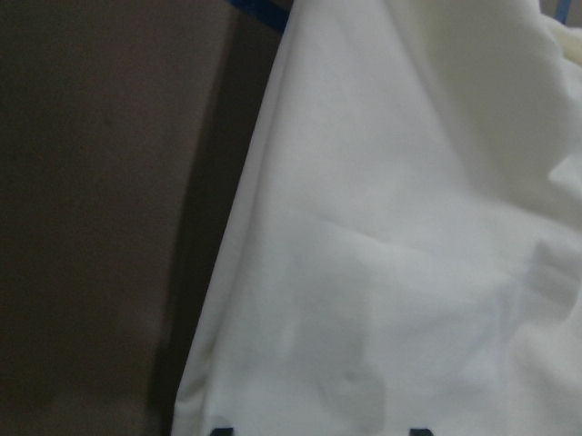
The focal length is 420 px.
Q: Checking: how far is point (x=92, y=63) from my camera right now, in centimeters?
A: Approximately 14 cm
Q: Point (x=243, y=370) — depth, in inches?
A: Approximately 6 in
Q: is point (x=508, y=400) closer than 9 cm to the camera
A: No
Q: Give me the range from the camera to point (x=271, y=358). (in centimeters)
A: Approximately 16 cm
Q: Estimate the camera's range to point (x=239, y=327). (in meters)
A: Approximately 0.16 m
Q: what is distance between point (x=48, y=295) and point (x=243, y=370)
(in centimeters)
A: Approximately 7 cm
